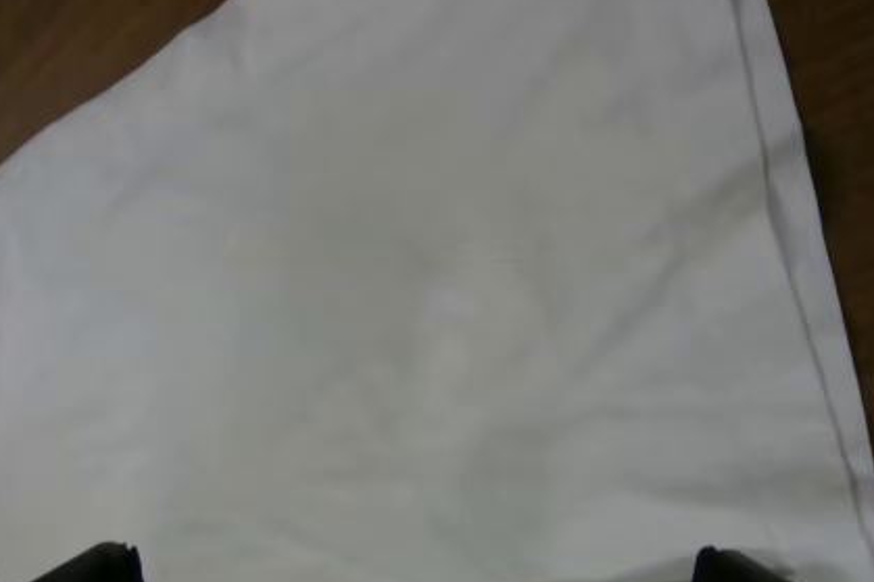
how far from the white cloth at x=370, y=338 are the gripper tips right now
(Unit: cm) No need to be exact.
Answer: 16
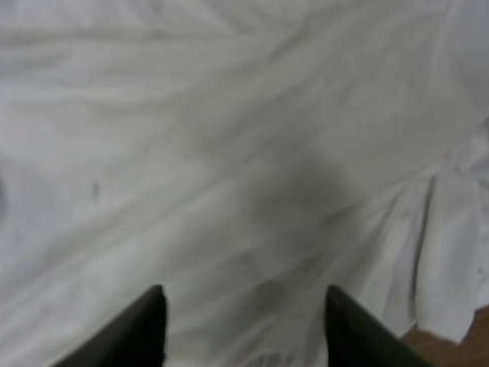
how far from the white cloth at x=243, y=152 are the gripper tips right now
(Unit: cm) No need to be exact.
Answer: 14
